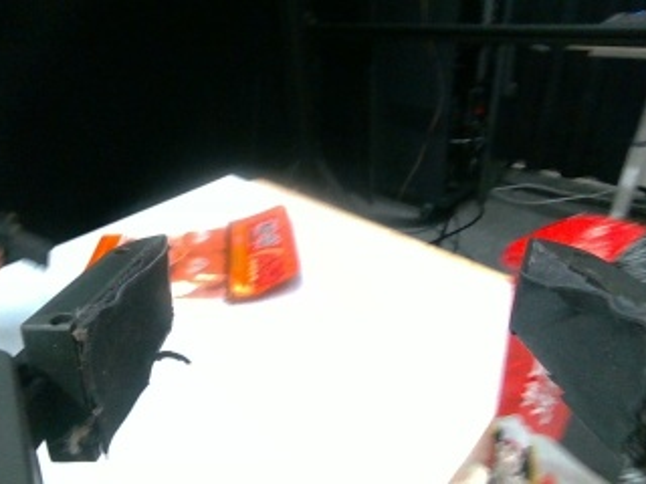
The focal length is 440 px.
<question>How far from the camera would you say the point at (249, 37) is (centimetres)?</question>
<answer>Around 147.2 centimetres</answer>
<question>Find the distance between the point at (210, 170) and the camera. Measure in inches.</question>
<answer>Around 61.5 inches</answer>
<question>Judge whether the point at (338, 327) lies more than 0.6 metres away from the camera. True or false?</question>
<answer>False</answer>
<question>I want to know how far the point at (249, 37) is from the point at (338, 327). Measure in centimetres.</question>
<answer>Around 132.2 centimetres</answer>
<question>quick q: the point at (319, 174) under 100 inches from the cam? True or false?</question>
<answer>True</answer>
